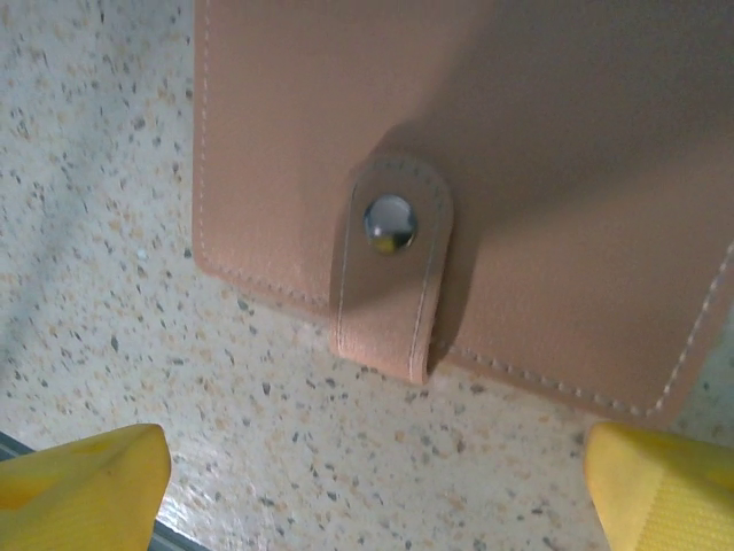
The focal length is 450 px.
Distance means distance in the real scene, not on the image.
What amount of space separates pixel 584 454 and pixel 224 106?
0.106 meters

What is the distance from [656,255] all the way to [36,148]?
0.588 ft

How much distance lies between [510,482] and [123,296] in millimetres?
127

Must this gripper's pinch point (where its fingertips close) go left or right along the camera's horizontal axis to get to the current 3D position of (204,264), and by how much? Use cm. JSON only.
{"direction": "left", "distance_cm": 4.1}

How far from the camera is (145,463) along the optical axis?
3.34 inches

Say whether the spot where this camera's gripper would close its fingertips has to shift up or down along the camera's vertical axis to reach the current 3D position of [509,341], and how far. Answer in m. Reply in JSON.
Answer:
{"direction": "up", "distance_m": 0.023}

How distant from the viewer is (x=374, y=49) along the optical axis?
77 millimetres

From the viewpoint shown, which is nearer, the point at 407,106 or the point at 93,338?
the point at 407,106

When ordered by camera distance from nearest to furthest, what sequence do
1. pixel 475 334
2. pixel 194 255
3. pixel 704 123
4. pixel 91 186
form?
pixel 704 123
pixel 475 334
pixel 194 255
pixel 91 186

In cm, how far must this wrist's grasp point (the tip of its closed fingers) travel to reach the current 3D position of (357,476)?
3.4

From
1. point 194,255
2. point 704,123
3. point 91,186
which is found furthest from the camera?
point 91,186

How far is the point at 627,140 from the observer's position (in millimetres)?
66

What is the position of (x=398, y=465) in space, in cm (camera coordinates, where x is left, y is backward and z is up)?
(-0.8, -11.5, -4.8)

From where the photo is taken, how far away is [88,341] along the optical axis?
0.156 metres

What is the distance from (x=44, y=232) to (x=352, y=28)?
0.137 m

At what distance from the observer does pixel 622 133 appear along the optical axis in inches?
2.61

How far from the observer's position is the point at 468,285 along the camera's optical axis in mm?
81

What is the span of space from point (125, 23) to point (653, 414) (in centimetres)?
15.7

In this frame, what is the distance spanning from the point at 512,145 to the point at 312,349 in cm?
7.3

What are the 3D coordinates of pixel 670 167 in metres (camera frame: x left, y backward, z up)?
(-0.044, -0.065, 0.017)

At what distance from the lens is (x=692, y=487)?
64 mm

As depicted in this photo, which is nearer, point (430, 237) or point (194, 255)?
point (430, 237)

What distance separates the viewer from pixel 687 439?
3.14 inches

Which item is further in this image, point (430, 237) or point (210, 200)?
point (210, 200)

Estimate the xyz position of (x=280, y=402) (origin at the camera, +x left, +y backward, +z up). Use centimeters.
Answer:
(2.5, -12.7, -3.5)

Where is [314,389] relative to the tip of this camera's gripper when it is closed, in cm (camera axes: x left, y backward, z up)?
(1.6, -2.8, 0.5)

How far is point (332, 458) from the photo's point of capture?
0.404ft
